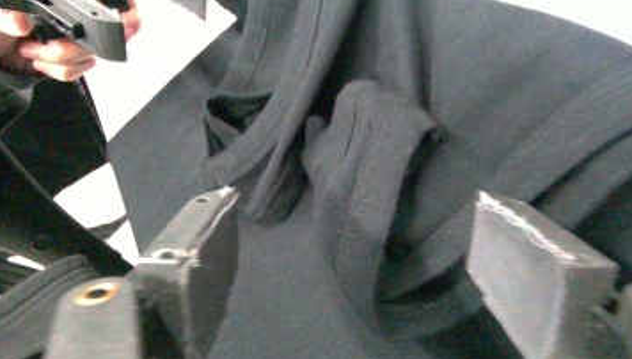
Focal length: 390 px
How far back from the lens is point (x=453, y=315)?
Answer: The camera is 12 cm from point (x=453, y=315).
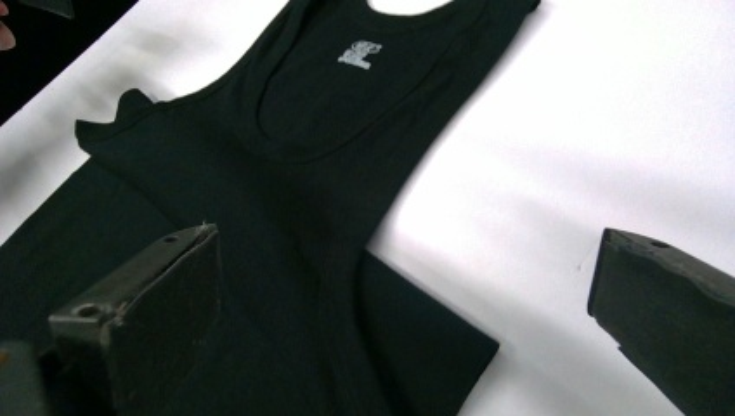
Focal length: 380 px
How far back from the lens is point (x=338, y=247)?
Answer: The camera is 20 cm from point (x=338, y=247).
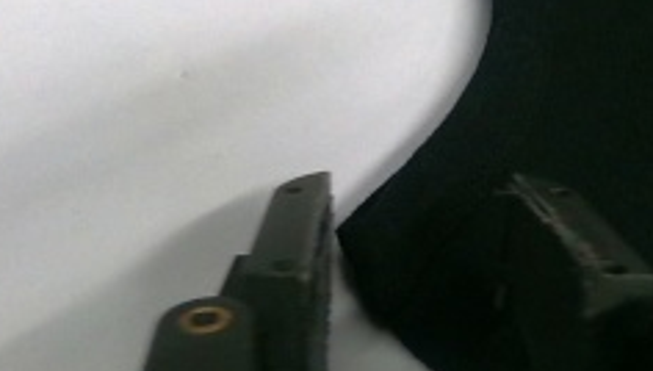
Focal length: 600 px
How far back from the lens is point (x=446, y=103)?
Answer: The camera is 13 cm from point (x=446, y=103).
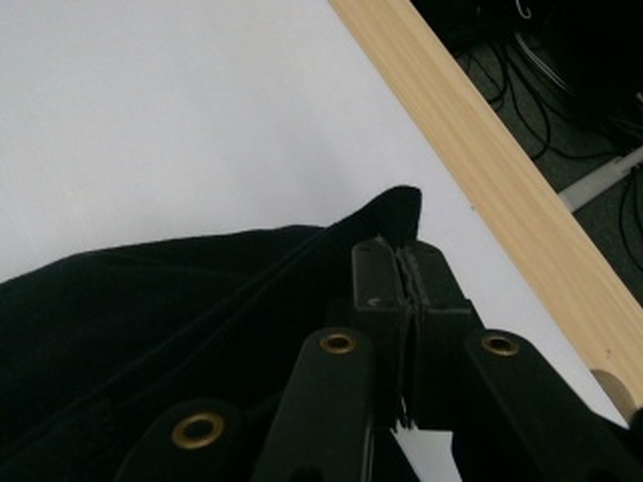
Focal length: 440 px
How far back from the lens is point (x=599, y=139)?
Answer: The camera is 141 cm from point (x=599, y=139).
